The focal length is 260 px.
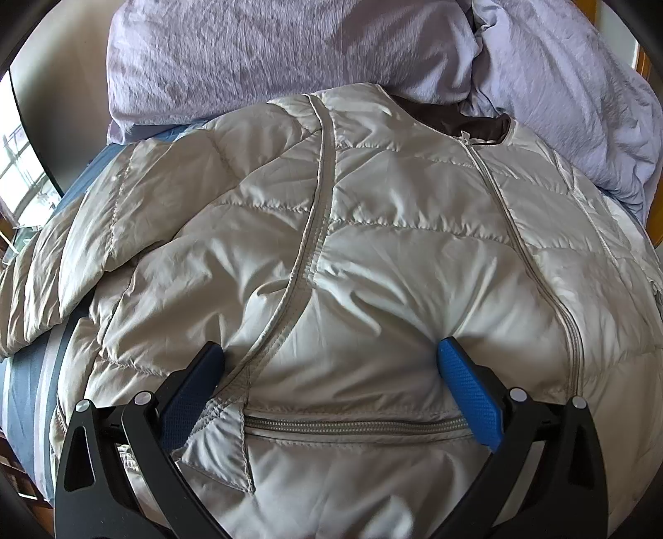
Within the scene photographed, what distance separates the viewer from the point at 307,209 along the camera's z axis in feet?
0.481

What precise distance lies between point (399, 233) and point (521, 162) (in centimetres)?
20.7

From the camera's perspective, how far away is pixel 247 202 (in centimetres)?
14.7

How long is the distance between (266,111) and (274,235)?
0.571 ft

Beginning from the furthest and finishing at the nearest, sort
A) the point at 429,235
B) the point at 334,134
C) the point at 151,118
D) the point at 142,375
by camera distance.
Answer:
1. the point at 151,118
2. the point at 334,134
3. the point at 429,235
4. the point at 142,375

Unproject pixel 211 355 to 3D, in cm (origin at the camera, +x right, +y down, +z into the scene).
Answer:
(-4.7, 3.2, 8.7)

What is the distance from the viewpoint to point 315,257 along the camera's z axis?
124 mm

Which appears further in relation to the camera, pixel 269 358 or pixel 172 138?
pixel 172 138

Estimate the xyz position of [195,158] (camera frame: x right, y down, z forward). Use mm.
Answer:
(-106, -87, 164)

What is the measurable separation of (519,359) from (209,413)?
12.6 centimetres

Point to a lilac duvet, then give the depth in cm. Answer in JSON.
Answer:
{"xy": [290, 54], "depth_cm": 21.6}

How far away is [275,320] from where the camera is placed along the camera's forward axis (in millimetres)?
102

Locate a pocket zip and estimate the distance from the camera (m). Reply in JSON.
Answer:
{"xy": [352, 425], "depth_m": 0.073}

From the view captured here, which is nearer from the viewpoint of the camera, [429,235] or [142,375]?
[142,375]

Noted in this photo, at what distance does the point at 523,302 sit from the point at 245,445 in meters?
0.132

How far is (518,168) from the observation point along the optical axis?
197mm

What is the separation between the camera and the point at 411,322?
9.7 centimetres

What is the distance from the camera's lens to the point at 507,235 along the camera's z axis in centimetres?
13.9

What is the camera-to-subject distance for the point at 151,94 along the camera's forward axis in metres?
0.224
